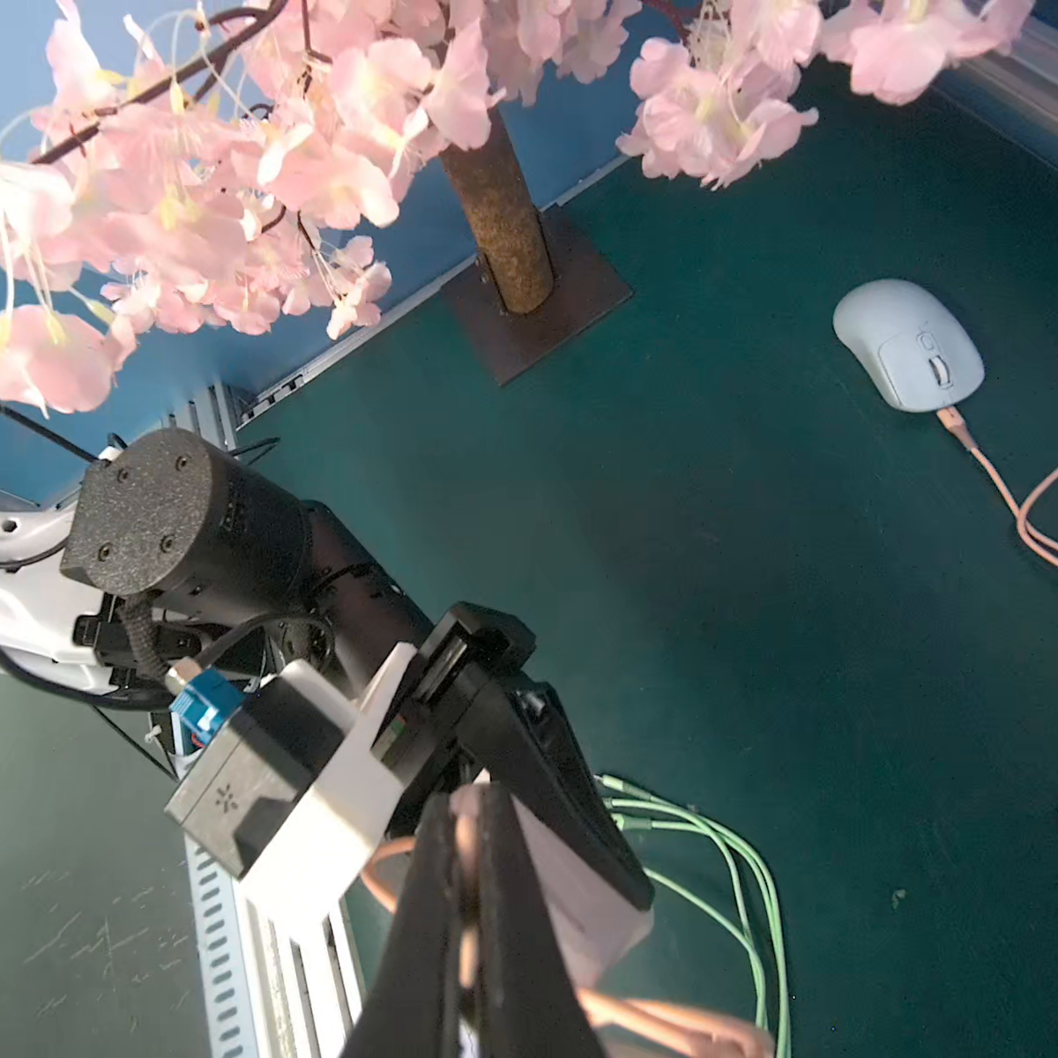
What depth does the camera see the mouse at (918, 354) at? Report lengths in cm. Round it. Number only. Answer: 41
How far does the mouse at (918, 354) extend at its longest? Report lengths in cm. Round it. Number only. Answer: 10
